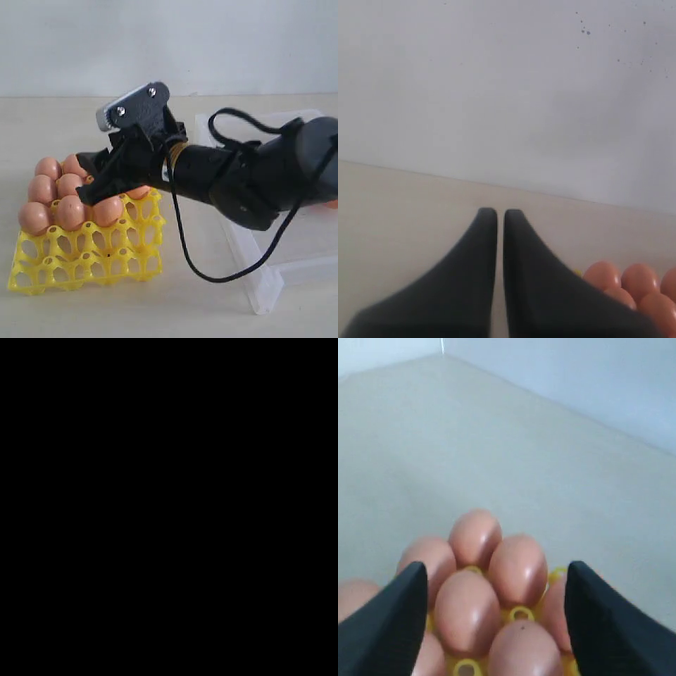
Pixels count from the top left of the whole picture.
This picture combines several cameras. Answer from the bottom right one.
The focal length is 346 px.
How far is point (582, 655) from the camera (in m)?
0.10
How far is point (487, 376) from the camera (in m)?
0.68
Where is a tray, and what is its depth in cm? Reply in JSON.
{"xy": [522, 613], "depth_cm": 22.6}
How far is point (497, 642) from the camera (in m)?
0.19
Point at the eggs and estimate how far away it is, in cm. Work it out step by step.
Location: (467, 608)
Edges: (434, 613), (500, 613)
Size in the image = 500 − 434 = 66 px
Real size ≈ 4.0 cm
Distance = focal length × real size ÷ size in the image = 346 × 4.0 ÷ 66 = 21.0 cm
